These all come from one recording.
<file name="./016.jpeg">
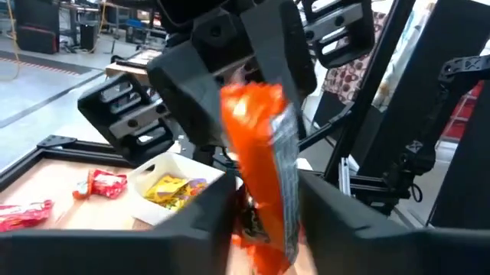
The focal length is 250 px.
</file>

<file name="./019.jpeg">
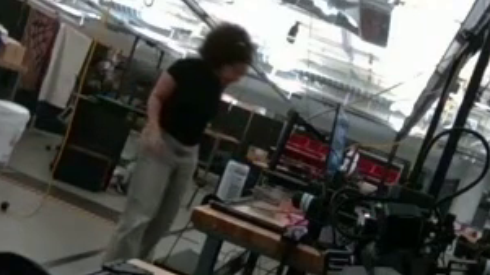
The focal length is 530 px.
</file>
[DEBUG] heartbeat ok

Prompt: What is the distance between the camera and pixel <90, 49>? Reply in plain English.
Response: The distance from the camera to pixel <90, 49> is 579 centimetres.

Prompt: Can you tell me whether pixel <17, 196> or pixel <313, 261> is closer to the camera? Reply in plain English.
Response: Of pixel <17, 196> and pixel <313, 261>, the camera is closer to pixel <313, 261>.

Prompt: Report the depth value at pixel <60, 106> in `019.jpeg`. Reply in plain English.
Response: The camera is separated from pixel <60, 106> in `019.jpeg` by 590 centimetres.

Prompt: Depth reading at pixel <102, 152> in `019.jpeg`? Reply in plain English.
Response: The estimated depth of pixel <102, 152> in `019.jpeg` from the camera is 590 centimetres.

